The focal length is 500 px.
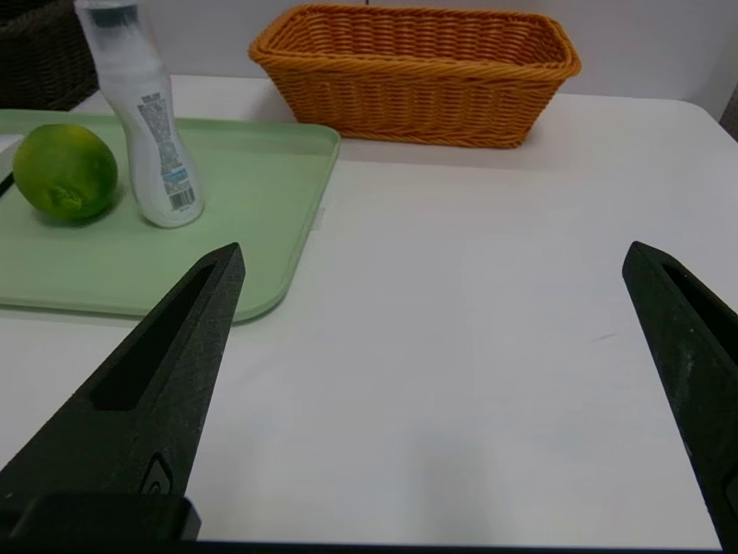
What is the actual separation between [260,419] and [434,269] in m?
0.155

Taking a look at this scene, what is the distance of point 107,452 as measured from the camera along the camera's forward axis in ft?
0.219

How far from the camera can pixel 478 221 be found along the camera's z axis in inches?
15.25

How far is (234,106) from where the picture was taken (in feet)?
1.856

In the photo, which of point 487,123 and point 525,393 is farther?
point 487,123

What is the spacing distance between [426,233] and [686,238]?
7.81 inches

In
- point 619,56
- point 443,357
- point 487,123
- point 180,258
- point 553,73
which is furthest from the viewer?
point 619,56

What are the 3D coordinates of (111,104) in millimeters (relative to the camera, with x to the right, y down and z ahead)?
(-163, -110, 323)

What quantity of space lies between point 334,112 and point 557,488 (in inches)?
14.82

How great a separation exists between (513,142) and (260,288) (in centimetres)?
29.0

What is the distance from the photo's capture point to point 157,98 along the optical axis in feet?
1.065

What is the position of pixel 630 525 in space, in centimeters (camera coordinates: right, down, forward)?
(11.3, 10.7, 20.8)

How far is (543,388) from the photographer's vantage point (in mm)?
265

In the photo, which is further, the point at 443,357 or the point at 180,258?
the point at 180,258

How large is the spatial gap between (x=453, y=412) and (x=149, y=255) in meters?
0.238

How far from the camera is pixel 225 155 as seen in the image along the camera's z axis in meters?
0.470

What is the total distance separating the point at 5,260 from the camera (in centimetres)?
35.3

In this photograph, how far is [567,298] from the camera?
12.56 inches

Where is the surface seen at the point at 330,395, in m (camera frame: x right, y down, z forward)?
(-0.020, 0.063, 0.264)

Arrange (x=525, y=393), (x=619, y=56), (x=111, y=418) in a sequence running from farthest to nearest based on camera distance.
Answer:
1. (x=619, y=56)
2. (x=525, y=393)
3. (x=111, y=418)

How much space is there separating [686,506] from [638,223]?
233mm

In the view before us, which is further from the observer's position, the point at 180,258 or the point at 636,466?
the point at 180,258

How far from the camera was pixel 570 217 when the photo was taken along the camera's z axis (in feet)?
1.278
